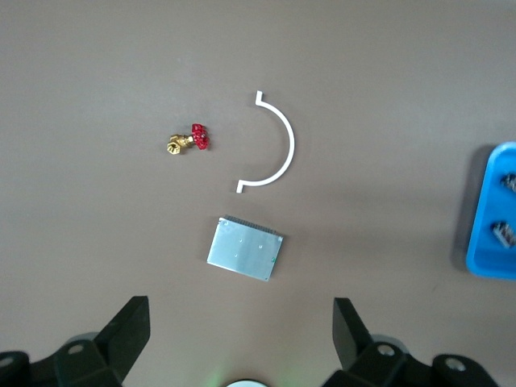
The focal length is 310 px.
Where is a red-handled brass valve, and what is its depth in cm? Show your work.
Location: (180, 141)
Edge pixels: (169, 141), (207, 135)
Size in the image = sqrt((207 - 169)^2 + (141 - 135)^2) = 38 px
True size: about 7.5 cm
Depth = focal length * true size / size in the image = 310 * 7.5 / 38 = 61.2 cm
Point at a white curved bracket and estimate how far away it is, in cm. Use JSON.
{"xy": [259, 102], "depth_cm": 59.1}
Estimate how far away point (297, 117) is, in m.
0.609
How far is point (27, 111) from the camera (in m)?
0.627
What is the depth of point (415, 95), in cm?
59.3
